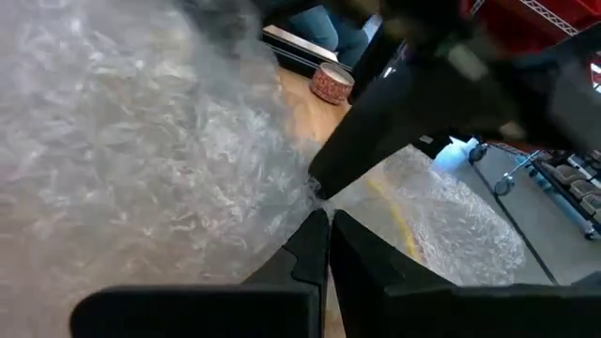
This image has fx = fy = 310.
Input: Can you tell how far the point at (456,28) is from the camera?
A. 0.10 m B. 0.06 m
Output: A.
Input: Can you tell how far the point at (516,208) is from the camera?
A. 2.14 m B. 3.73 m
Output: A.
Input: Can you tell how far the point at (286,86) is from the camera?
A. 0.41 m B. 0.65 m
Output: A.
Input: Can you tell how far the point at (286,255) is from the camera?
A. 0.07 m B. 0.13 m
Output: A.
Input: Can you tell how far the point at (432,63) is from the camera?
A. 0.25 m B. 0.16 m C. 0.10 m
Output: C.
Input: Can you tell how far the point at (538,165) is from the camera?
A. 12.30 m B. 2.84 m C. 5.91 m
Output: B.
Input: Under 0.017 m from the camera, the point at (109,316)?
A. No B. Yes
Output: A.
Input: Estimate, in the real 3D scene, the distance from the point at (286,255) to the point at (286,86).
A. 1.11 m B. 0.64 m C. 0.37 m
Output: C.
